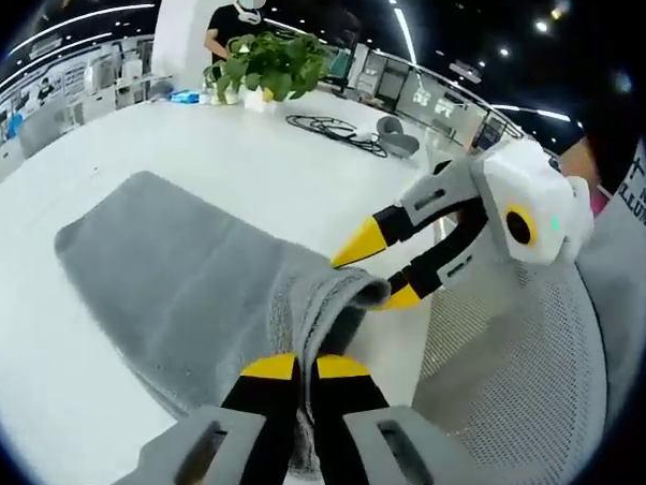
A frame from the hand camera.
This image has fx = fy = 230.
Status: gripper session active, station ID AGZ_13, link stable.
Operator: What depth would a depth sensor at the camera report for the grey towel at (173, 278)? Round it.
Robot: 16 cm
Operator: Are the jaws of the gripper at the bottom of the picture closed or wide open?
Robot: They are closed on the fabric, pinching it between their yellow tips.
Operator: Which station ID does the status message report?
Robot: AGZ_13
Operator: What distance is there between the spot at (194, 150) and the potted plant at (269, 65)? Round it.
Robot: 36 cm
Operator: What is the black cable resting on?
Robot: The black cable is resting on the white table.
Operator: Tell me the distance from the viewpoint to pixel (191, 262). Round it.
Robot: 18 cm
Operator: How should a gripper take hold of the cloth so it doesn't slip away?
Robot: Pinch it firmly at an edge or corner and lift it slowly.
